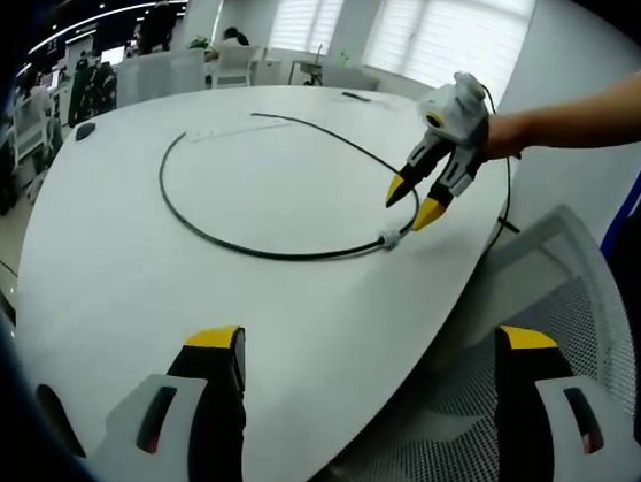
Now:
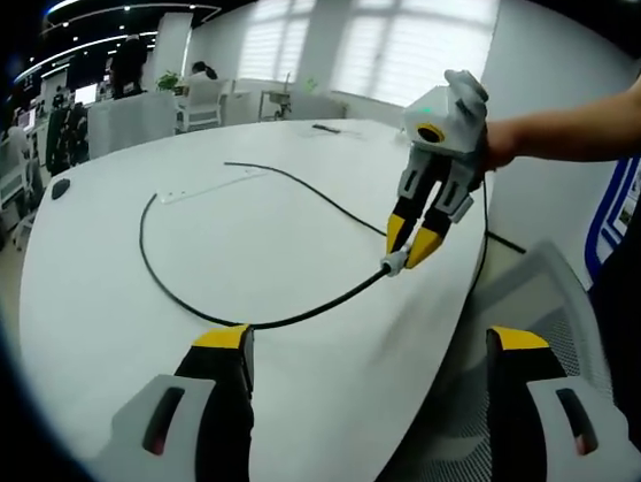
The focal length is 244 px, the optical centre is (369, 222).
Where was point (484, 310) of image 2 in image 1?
[498, 270]
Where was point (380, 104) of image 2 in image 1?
[411, 82]
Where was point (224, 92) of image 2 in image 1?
[255, 59]
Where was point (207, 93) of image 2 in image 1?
[237, 59]
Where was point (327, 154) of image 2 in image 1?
[355, 117]
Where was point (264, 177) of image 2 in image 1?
[291, 127]
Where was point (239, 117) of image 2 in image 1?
[268, 85]
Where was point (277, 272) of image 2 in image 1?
[295, 204]
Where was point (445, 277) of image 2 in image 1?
[461, 235]
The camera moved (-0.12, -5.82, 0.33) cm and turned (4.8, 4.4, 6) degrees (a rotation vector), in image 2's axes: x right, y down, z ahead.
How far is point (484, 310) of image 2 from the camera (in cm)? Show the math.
In image 1: (498, 270)
Lens distortion: too large to triangulate
Depth by eye ≈ 35.6 cm
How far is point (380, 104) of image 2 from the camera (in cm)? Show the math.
In image 1: (411, 82)
Lens distortion: too large to triangulate
Depth by eye ≈ 254.1 cm
